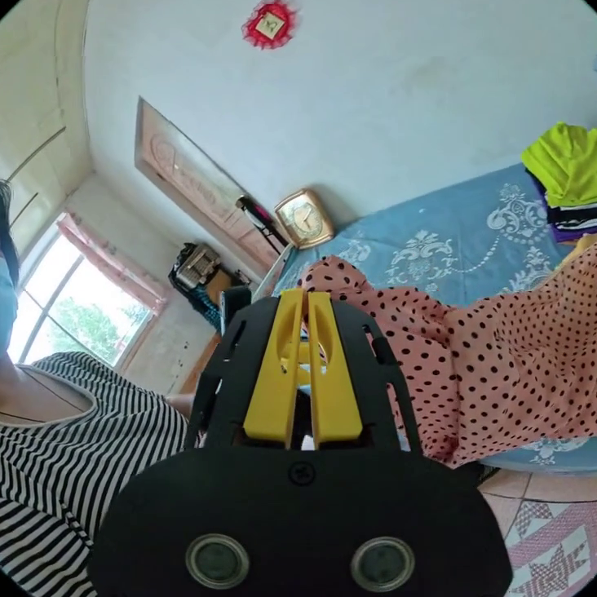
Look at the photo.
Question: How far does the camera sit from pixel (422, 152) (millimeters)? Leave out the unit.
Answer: 933

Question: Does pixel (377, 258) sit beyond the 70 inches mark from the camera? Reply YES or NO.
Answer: NO.

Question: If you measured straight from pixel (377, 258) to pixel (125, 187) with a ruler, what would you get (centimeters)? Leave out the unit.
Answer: 405.4

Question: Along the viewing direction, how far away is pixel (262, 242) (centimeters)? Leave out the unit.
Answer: 257.8

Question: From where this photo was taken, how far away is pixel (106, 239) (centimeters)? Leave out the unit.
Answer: 300.7

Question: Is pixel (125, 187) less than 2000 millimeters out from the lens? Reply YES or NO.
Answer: NO.

